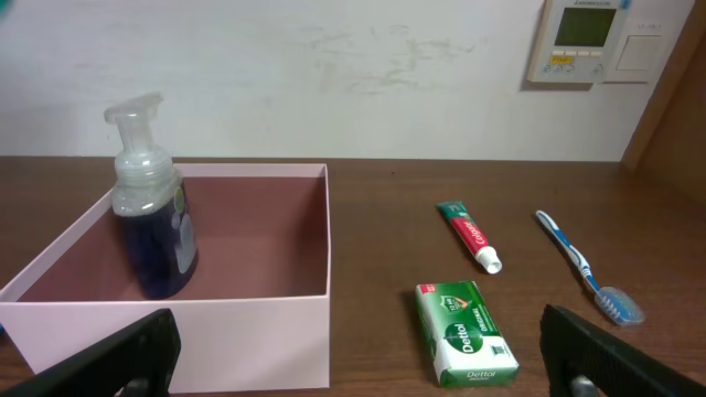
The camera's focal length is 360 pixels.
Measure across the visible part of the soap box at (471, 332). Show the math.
Real size ≈ 5.5 cm
Edge pixels: (428, 345), (495, 325)
Apparent size = √((495 − 428)² + (345 − 325)²) = 70 px
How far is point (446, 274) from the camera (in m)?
0.371
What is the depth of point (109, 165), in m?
0.573
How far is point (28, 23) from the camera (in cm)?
50.1
